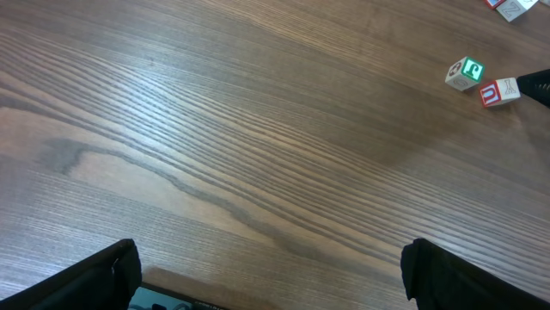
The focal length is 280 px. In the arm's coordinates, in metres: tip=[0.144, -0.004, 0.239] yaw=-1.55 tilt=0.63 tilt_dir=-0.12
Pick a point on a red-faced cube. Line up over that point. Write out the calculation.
Red-faced cube: pixel (499, 91)
Spot straight below the gripper: (253, 217)
Gap right in the image ≈ 0.328 m
Gap up in the image ≈ 0.169 m
Image right, in the arm's axes = (cos(yaw), sin(yaw)) = (cos(-1.55), sin(-1.55)) = (0.021, -1.000)
Image up, in the arm's axes = (-sin(yaw), cos(yaw)) = (1.000, 0.021)
Move = gap right × image right + gap up × image up = 0.328 × (0.021, -1.000) + 0.169 × (1.000, 0.021) = (0.176, -0.324) m
New position = tip + move = (0.144, -0.004) + (0.176, -0.324) = (0.320, -0.328) m
Length of the move = √(0.176² + (-0.324)²) = 0.369 m
Lined up before moving (within 0.02 m)? 0.369 ≥ 0.02, so no
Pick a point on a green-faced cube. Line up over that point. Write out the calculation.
Green-faced cube: pixel (465, 74)
Spot straight below the gripper: (253, 217)
Gap right in the image ≈ 0.280 m
Gap up in the image ≈ 0.192 m
Image right, in the arm's axes = (cos(yaw), sin(yaw)) = (cos(-1.55), sin(-1.55)) = (0.021, -1.000)
Image up, in the arm's axes = (-sin(yaw), cos(yaw)) = (1.000, 0.021)
Move = gap right × image right + gap up × image up = 0.280 × (0.021, -1.000) + 0.192 × (1.000, 0.021) = (0.198, -0.276) m
New position = tip + move = (0.144, -0.004) + (0.198, -0.276) = (0.342, -0.280) m
Length of the move = √(0.198² + (-0.276)²) = 0.340 m
Lined up before moving (within 0.02 m)? 0.340 ≥ 0.02, so no
